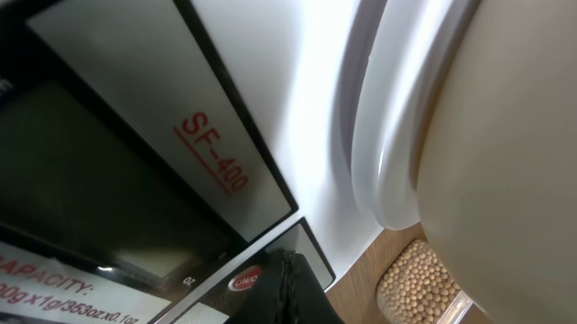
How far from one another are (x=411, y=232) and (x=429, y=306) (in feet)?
0.228

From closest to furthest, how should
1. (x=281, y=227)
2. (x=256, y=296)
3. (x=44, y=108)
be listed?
(x=44, y=108) < (x=256, y=296) < (x=281, y=227)

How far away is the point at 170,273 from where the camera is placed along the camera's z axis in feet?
0.230

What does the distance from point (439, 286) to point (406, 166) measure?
25.8cm

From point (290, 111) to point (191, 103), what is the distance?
2.1 centimetres

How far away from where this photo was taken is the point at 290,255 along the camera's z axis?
9.4cm

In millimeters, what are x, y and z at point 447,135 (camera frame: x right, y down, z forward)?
(35, -6, 64)

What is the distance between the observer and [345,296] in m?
0.250

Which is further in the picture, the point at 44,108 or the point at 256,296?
the point at 256,296

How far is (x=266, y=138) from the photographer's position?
0.205ft

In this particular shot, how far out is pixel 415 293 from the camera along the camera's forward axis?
28.6 centimetres

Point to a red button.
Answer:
(246, 281)

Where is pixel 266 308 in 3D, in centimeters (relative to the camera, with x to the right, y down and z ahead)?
(-0.4, 3.0, 6.0)

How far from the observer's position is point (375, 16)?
0.194 feet

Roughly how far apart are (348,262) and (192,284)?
0.080 meters

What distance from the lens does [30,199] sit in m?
0.043

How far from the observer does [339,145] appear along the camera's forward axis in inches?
3.15

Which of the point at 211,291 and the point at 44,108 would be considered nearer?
the point at 44,108
